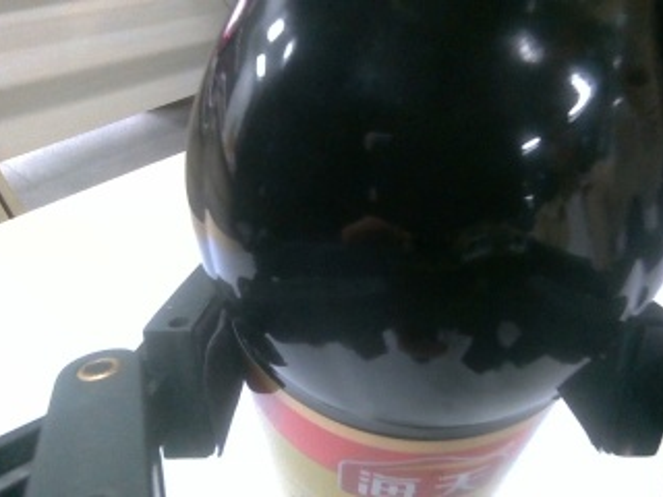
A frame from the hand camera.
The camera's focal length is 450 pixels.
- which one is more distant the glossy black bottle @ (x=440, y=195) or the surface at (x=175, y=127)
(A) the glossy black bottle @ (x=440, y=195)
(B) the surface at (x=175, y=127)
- B
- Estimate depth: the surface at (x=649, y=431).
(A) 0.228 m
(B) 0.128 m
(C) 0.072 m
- C
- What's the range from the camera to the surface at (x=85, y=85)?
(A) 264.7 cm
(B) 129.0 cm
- B
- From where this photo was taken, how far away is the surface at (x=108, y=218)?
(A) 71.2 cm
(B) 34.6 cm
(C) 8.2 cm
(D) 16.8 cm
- B
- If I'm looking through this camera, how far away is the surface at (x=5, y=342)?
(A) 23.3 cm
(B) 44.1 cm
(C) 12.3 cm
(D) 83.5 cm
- A
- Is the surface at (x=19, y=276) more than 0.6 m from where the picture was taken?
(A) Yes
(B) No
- B
